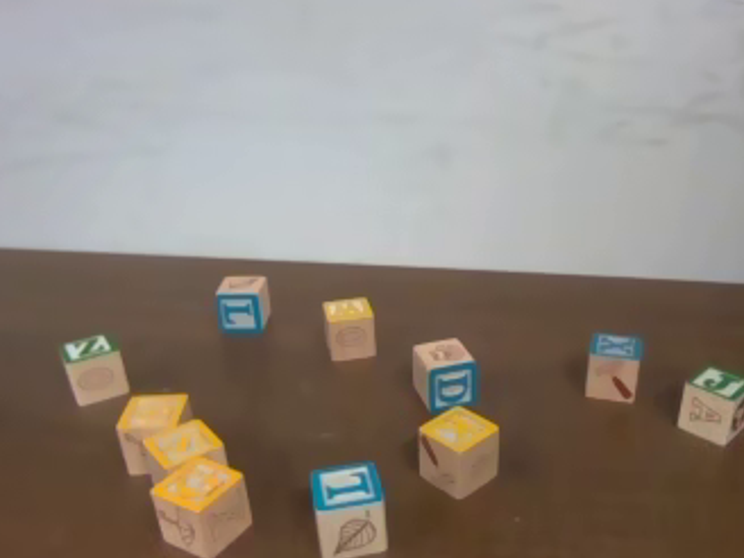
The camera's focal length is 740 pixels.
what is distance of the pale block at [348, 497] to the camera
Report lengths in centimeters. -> 32.5 cm
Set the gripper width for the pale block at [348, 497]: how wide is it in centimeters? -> 3.0 cm
